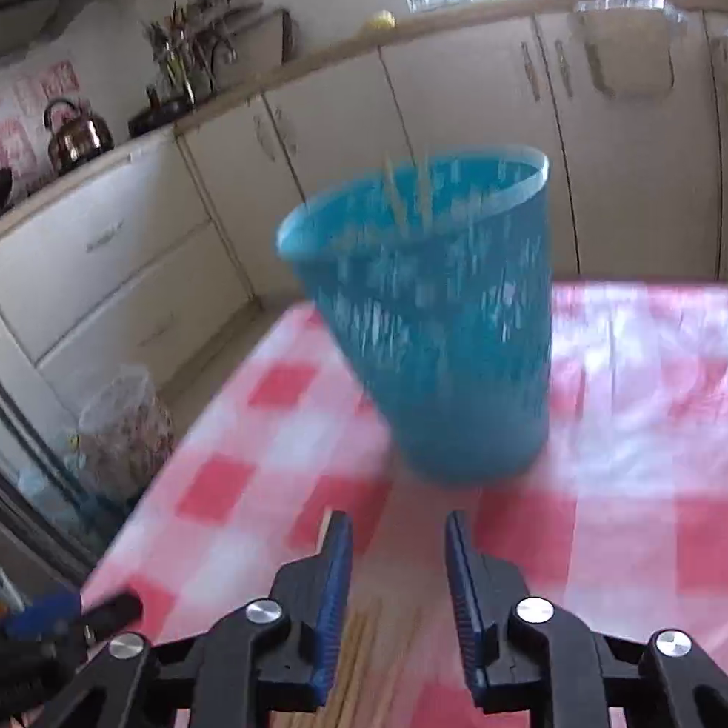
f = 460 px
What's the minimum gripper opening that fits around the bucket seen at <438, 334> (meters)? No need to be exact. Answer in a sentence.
The bucket seen at <438, 334> is approximately 0.11m in width.
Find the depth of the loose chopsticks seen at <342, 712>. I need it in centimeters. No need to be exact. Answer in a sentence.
The loose chopsticks seen at <342, 712> has a depth from the camera of 18cm.
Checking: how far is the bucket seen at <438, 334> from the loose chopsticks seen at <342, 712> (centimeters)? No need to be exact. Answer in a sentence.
The segment joining the bucket seen at <438, 334> and the loose chopsticks seen at <342, 712> has a length of 18cm.
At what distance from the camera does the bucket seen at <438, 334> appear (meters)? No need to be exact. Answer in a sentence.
From the viewpoint of this photo, the bucket seen at <438, 334> is 0.18m away.
